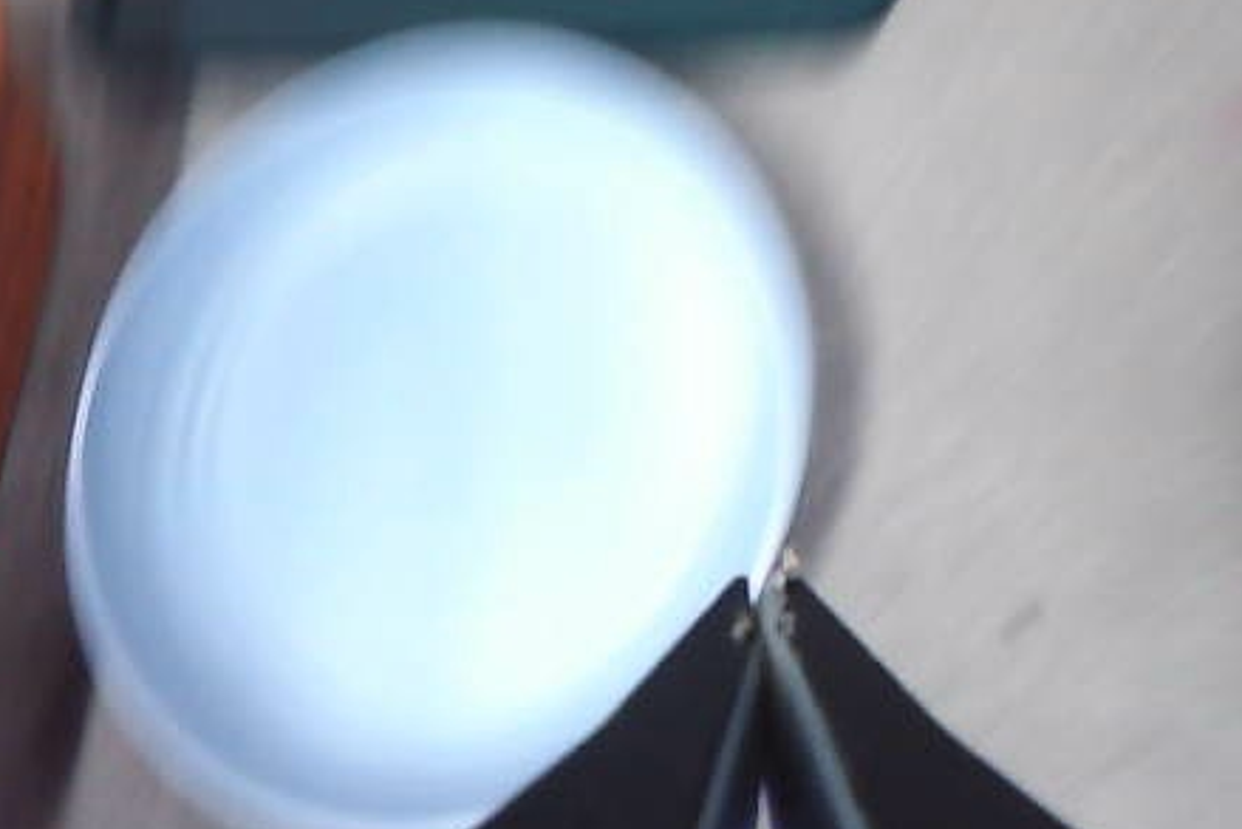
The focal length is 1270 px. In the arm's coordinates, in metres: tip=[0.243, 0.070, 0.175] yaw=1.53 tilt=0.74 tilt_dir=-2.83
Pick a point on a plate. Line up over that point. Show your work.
Plate: pixel (437, 400)
Spot straight below the gripper: (990, 730)
Gap right in the image ~ -0.142 m
Gap up in the image ~ 0.084 m
Image right, in the arm's axes = (cos(yaw), sin(yaw)) = (cos(1.53), sin(1.53)) = (0.041, 0.999)
Image up, in the arm's axes = (-sin(yaw), cos(yaw)) = (-0.999, 0.041)
Move = gap right * image right + gap up * image up = -0.142 * (0.041, 0.999) + 0.084 * (-0.999, 0.041) = (-0.090, -0.138) m
New position = tip + move = (0.243, 0.070) + (-0.090, -0.138) = (0.153, -0.068) m
Length of the move = sqrt((-0.090)**2 + (-0.138)**2) = 0.165 m
Lined up already (within 0.02 m)? 0.165 >= 0.02, so no
